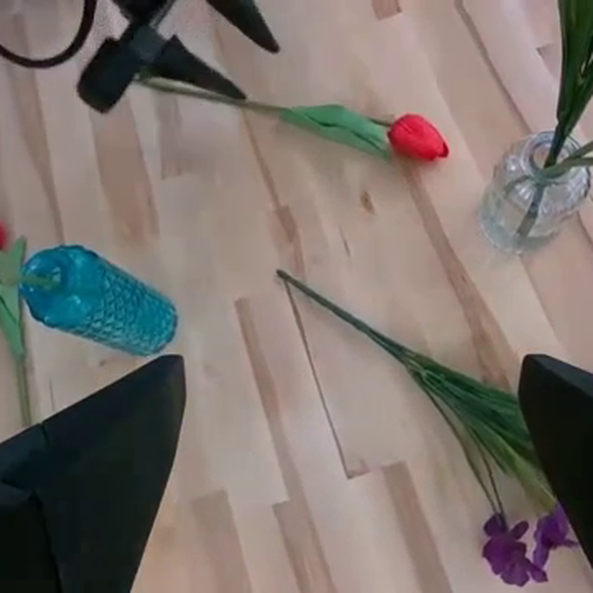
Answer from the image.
(1) Give me the fingertip distance to the green leaf seen at (x=335, y=122). (Unit: inches)
Solution: 15.1 inches
(2) From where this photo was taken, how far away is the purple flower seen at (x=513, y=567) in inches?
Solution: 12.6 inches
(3) Does the purple flower seen at (x=513, y=567) appear on the left or right relative to the tool tip?
Solution: Right
(4) To get the purple flower seen at (x=513, y=567) straight ahead of the gripper, up or down in its camera view?
Solution: Down
